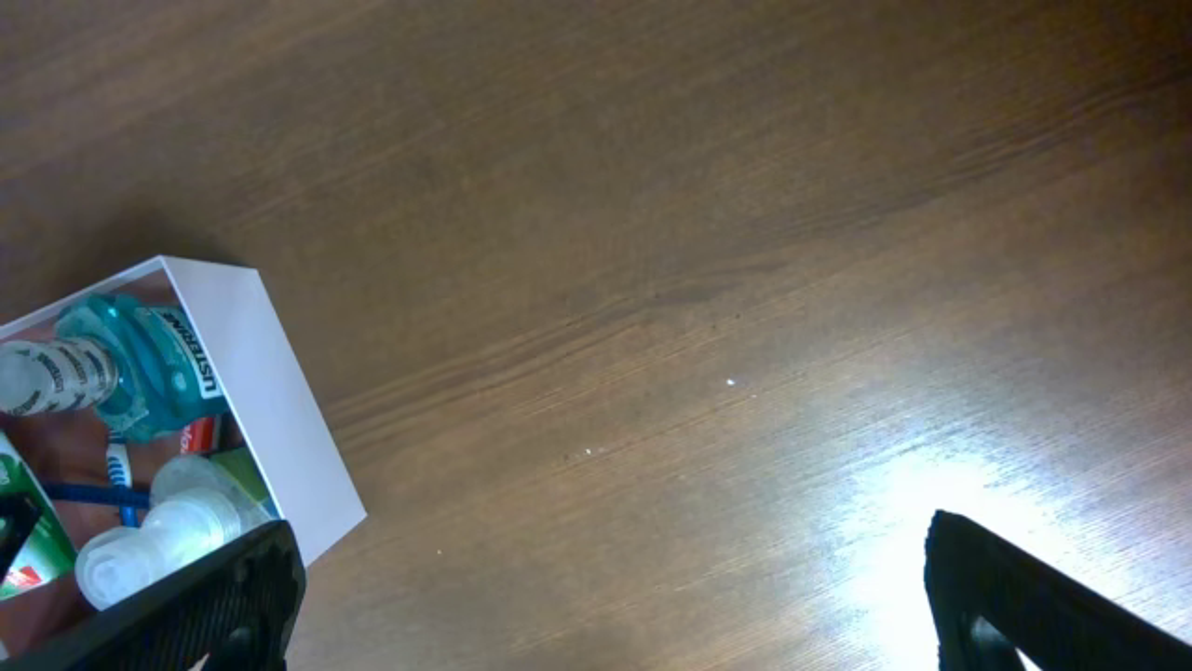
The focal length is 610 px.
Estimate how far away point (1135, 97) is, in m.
0.408
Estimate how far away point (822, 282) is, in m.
0.415
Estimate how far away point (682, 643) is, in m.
0.423
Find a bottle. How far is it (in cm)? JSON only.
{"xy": [121, 364], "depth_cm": 28.5}
